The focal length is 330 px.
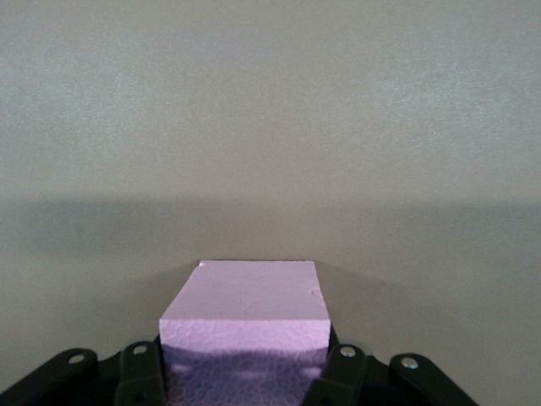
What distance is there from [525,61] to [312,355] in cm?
16.9

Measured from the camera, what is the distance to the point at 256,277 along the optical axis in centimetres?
14.8

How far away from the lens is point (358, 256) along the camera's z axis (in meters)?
0.17

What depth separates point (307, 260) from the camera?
17.4cm

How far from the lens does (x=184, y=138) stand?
0.548 feet

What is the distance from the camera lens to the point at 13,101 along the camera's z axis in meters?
0.17

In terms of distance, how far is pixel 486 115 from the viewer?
0.16m

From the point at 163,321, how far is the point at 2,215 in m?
0.13

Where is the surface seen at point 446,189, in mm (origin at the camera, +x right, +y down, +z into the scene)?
(89, -9, 167)

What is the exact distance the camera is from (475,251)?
0.561 feet

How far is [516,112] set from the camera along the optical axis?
0.527ft

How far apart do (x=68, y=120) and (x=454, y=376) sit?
24.9 cm

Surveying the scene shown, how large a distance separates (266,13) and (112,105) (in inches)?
3.54

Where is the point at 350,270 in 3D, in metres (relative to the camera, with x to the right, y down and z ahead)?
(0.041, 0.034, 0.174)

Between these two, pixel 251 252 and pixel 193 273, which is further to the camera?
pixel 251 252

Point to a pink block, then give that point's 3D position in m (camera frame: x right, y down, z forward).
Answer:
(245, 315), at (-0.010, 0.037, 0.113)
